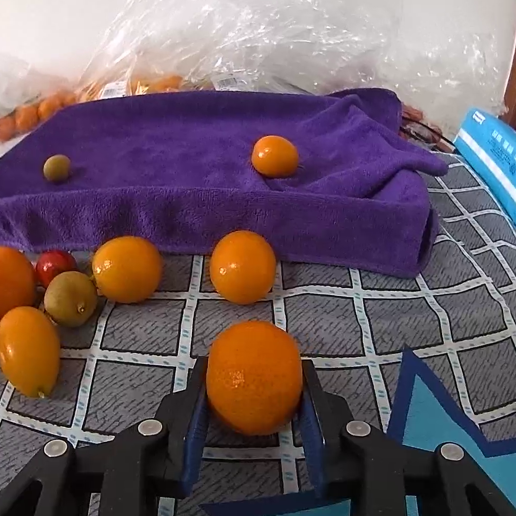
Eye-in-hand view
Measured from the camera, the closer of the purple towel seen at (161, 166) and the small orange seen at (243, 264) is the small orange.
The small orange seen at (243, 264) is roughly 2.9 cm across.
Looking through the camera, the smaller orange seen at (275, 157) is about 20.5 cm away.
